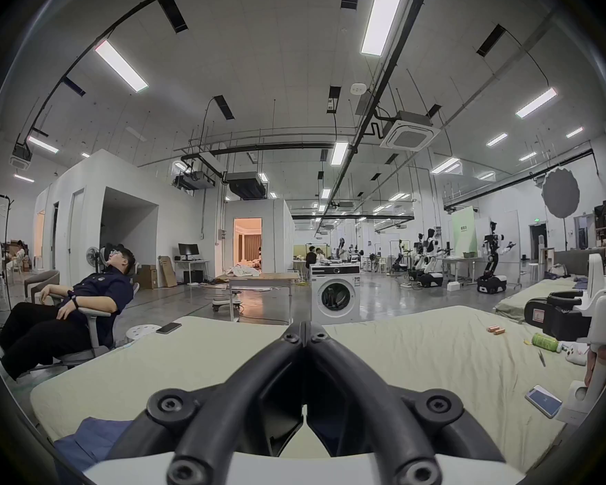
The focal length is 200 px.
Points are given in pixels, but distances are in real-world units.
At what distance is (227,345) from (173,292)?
4.561m

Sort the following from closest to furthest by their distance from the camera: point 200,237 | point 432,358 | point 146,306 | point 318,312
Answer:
point 432,358 < point 318,312 < point 146,306 < point 200,237

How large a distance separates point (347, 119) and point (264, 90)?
2819mm

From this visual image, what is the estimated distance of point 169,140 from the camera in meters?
5.791

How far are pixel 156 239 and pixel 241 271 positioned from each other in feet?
13.182

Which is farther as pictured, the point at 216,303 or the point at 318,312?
the point at 216,303

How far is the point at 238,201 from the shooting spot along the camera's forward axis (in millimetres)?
7387

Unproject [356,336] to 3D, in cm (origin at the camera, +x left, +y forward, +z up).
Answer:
(-27.0, 89.7, -47.9)

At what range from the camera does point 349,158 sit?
514.4 centimetres

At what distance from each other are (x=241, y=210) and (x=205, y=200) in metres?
1.477

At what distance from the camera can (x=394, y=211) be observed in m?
8.835

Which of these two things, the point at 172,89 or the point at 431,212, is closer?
the point at 172,89

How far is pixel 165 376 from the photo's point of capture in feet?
1.467

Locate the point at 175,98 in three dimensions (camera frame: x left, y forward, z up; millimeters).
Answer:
(3715, 3796, 4157)

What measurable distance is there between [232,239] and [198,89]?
17.685ft

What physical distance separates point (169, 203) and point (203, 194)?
171.2 centimetres

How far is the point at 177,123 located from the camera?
4.998 m

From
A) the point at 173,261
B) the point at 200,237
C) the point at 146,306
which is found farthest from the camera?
the point at 200,237

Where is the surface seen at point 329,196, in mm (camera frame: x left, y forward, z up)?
(-1212, 8588, 2066)

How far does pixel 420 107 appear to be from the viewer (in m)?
4.267

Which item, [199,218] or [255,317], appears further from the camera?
[199,218]

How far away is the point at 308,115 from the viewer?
5.405 metres

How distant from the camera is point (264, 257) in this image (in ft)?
23.723
